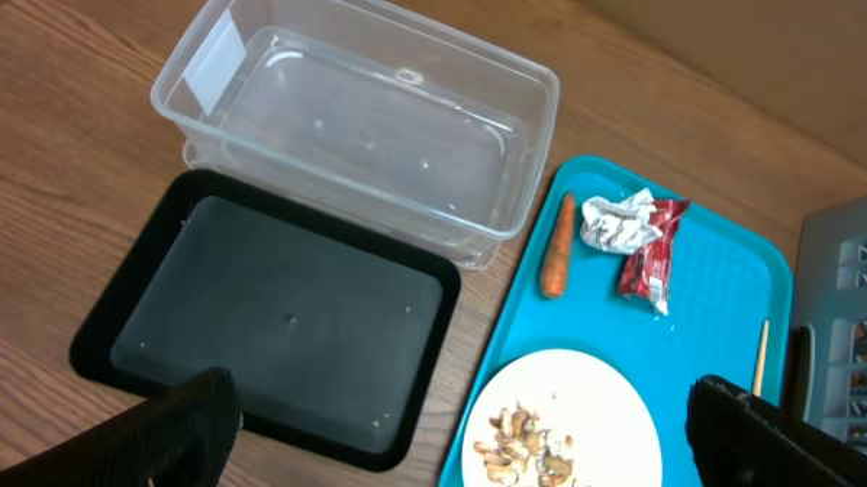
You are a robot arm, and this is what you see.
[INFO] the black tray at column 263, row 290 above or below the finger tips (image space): Above
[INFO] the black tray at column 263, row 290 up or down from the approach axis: Down
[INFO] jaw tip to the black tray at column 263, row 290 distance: 0.378 m
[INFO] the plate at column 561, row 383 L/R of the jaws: Right
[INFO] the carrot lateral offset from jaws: Right by 0.099 m
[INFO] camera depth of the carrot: 0.491 m
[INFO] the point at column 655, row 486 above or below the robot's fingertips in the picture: Below
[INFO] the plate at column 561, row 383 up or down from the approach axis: Down
